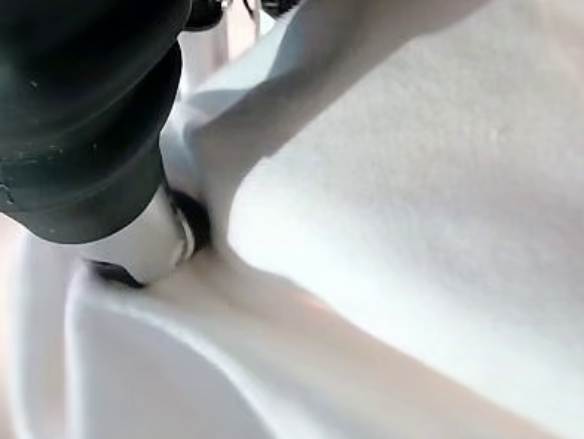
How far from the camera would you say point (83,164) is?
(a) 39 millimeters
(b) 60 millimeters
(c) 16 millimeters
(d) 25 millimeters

b

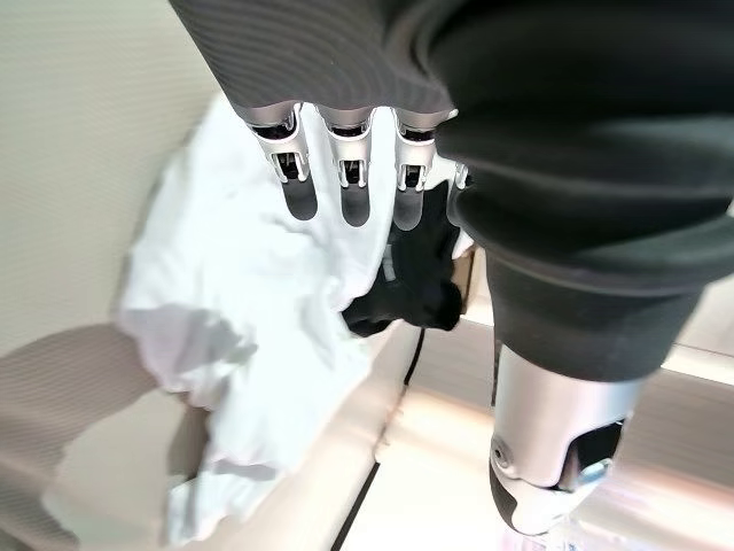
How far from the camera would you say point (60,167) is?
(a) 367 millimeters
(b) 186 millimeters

b

